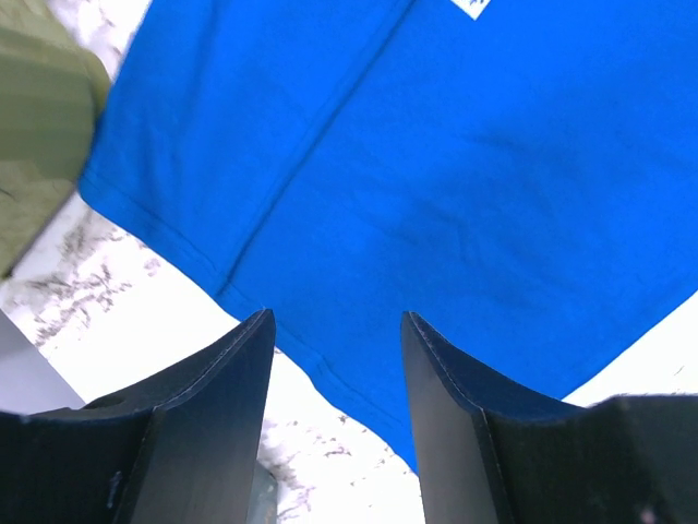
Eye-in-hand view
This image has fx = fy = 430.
Determine how far the end effector tips are from the blue cloth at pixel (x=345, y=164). -> 12.6 cm.
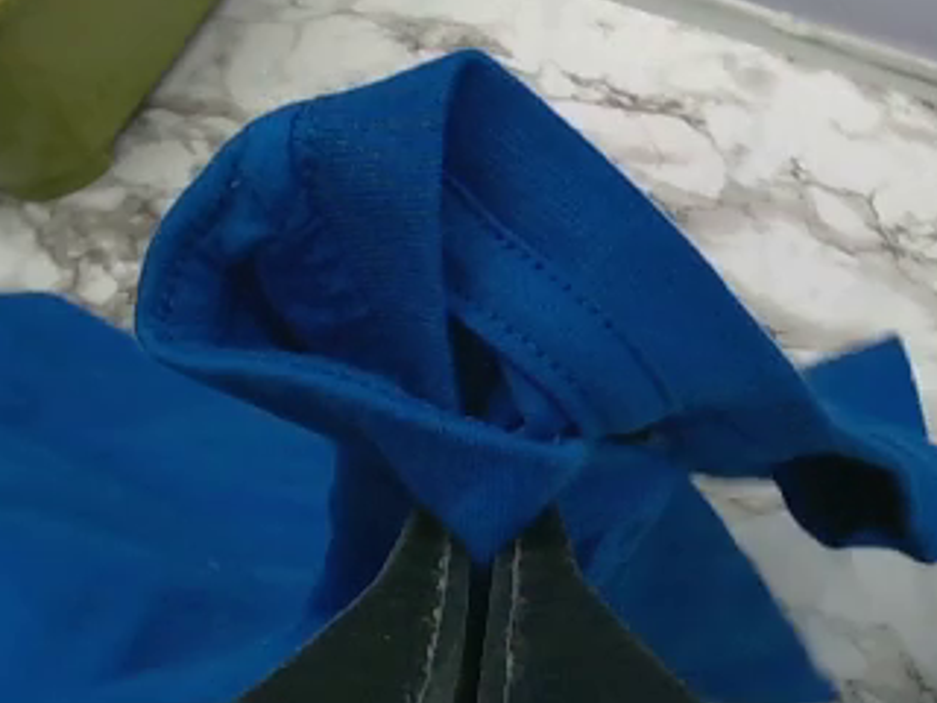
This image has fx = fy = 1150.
Determine how far the end effector tips are from the blue cloth at pixel (x=408, y=265). -> 4.0 cm.
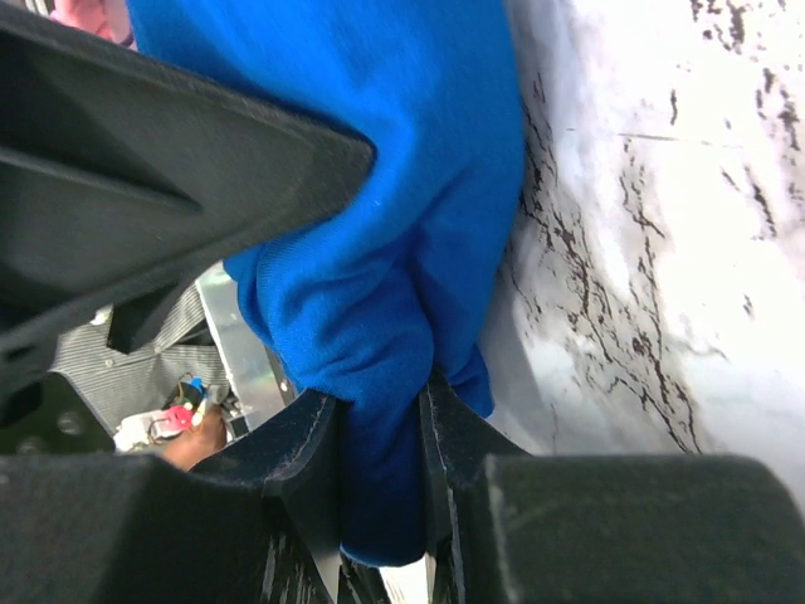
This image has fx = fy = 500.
Determine how far the end effector tips are from the blue cloth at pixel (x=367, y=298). -> 4.4 cm.
